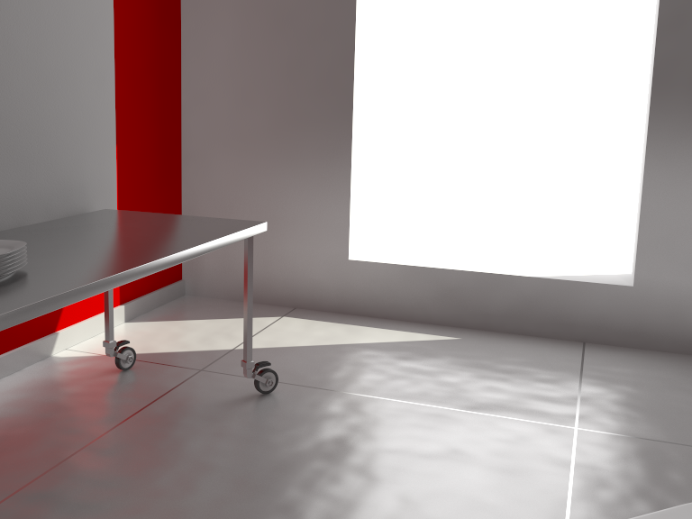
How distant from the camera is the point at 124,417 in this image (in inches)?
112

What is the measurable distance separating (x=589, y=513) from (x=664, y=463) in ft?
1.59

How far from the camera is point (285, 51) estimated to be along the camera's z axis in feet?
13.6

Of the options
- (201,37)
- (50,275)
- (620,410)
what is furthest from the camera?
(201,37)

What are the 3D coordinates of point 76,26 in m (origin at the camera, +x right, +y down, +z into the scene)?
(-1.03, -0.89, 2.97)

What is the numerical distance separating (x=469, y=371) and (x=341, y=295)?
103cm

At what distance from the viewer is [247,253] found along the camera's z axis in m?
2.95

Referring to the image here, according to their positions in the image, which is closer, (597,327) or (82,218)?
(82,218)

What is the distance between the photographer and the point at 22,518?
2.15m

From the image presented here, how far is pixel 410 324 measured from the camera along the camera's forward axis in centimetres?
416

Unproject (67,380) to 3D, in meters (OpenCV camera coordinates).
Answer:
(-1.12, 0.49, 3.18)

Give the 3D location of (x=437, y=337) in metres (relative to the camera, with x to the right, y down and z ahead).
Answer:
(0.44, 0.38, 3.96)

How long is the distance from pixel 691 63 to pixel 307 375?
217 cm

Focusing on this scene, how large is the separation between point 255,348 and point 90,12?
5.33 feet

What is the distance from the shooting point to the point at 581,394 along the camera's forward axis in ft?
10.7

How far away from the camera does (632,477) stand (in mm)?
2569

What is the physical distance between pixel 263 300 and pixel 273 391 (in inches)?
52.6

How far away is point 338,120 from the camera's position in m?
4.13

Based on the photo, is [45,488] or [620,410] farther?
[620,410]

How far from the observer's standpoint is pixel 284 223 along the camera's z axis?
4.33 metres

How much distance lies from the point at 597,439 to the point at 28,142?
2.25 metres

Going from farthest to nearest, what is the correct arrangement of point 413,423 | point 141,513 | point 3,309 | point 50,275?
point 413,423 → point 141,513 → point 50,275 → point 3,309

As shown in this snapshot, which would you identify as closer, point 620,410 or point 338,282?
point 620,410
